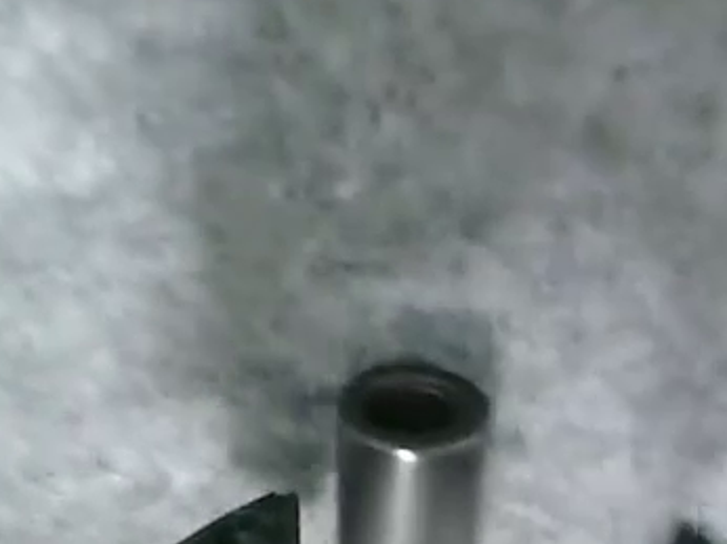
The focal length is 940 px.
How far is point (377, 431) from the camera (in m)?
0.107
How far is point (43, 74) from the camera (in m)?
0.097
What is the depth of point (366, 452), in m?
0.106
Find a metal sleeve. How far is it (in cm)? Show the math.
Location: (408, 500)
Opposite edges: (337, 505), (479, 515)
Size in pixels = √((479 − 337)² + (515 − 505)²) = 142 px
Real size ≈ 1.7 cm
Distance from the camera = focal length × real size / size in pixels = 940 × 1.7 / 142 = 11.3 cm
